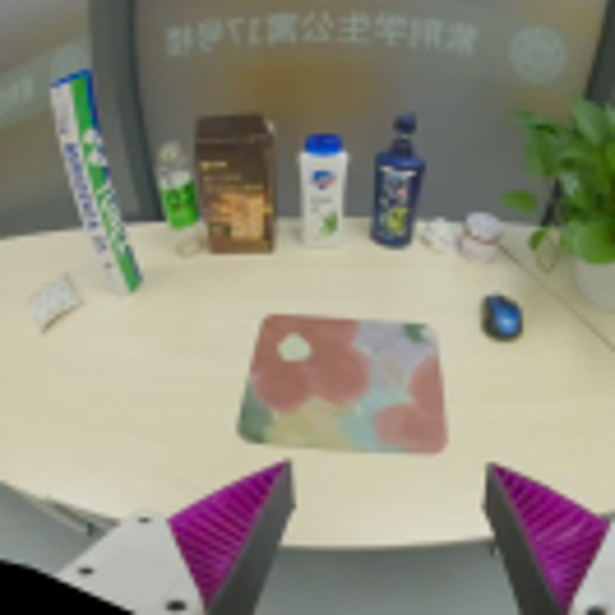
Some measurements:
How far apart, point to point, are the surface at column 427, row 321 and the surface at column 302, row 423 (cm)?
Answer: 24.8
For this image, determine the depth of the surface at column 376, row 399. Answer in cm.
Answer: 49.8
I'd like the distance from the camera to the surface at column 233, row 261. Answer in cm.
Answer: 71.2
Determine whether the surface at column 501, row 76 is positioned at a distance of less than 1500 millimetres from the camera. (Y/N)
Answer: Y
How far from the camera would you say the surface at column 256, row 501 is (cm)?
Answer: 13.0
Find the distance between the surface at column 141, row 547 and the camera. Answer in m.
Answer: 0.088
